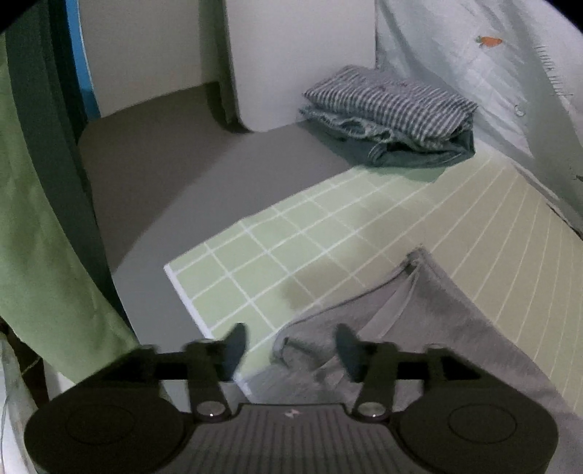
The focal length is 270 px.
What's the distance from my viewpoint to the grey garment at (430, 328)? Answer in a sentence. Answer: It's about 235 millimeters away.
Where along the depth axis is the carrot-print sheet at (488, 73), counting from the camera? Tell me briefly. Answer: 371 millimeters.
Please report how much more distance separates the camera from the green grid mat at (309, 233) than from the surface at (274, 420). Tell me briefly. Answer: Roughly 241 millimeters.
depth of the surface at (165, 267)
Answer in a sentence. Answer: It's roughly 266 millimeters from the lens.
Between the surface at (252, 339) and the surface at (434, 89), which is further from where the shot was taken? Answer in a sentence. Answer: The farther one is the surface at (434, 89).
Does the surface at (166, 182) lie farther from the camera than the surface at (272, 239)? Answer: Yes
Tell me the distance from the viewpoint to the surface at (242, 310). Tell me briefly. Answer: Estimated at 239 millimeters.
